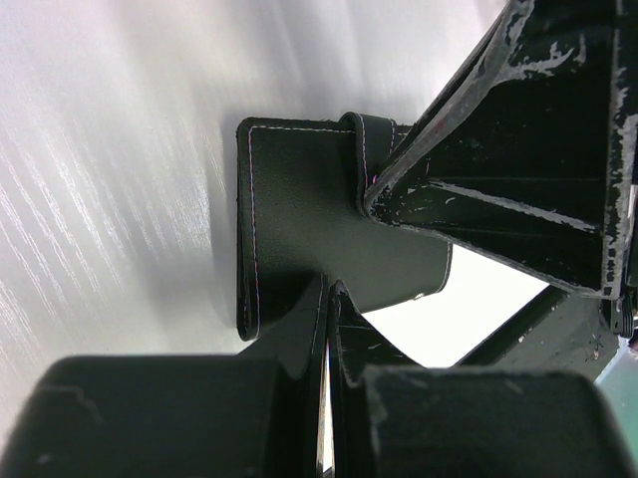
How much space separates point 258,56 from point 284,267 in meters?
0.075

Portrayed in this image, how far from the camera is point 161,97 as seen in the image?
0.389 ft

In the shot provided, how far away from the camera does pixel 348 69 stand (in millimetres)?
156

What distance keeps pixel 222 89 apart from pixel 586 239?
11.8cm

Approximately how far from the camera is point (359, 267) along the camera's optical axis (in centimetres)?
16.3

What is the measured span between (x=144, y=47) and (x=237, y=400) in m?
0.117

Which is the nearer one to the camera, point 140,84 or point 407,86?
point 140,84

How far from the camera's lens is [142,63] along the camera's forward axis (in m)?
0.114

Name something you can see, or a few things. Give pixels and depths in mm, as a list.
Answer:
- card holder [299, 215]: 143 mm

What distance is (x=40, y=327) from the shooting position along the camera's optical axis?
110 mm

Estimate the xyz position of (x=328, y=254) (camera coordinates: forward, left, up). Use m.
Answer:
(0.153, -0.002, -0.006)

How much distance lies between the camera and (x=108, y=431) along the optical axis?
30 mm

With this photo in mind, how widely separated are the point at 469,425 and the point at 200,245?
0.384ft

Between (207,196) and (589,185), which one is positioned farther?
(207,196)

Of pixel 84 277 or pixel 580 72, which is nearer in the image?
pixel 580 72

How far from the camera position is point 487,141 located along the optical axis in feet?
0.330

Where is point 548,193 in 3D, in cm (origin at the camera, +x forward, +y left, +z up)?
(9.6, -5.6, 1.1)

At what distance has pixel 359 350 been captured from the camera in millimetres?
81
